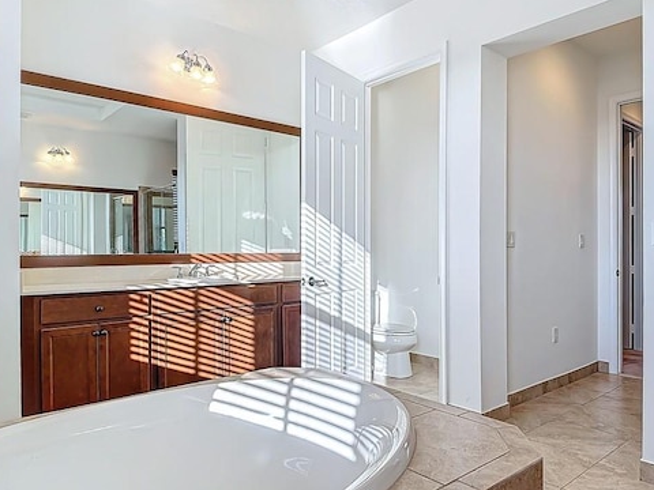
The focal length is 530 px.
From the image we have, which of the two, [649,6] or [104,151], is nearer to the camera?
[649,6]

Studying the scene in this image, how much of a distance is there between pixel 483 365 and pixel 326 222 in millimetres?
1281

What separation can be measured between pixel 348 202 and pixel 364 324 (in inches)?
34.5

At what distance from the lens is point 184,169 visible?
3555 mm

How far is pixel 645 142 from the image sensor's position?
2.25 metres

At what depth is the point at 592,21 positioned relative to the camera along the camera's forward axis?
263 cm

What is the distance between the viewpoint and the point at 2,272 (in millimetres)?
2383

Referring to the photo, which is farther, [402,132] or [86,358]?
[402,132]

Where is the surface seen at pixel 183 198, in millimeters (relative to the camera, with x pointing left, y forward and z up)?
(960, 3521, 313)

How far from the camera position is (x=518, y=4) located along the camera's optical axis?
9.11 ft

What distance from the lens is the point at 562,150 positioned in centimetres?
386

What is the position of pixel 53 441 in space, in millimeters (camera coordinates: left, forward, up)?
(752, 1444, -542)

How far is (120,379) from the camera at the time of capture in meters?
2.75

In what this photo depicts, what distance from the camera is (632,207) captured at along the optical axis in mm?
4971

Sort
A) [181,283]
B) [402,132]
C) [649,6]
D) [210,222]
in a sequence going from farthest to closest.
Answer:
[402,132]
[210,222]
[181,283]
[649,6]

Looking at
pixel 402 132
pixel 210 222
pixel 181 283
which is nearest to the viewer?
pixel 181 283

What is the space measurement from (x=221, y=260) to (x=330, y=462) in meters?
2.32

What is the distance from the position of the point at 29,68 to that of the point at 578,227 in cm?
383

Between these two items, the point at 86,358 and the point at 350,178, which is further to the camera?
the point at 350,178

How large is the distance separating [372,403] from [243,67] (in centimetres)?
294

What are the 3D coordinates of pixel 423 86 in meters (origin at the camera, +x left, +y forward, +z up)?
(-0.80, 4.40, 1.32)

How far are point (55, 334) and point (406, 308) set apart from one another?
281 centimetres

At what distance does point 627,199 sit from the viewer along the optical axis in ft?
16.1
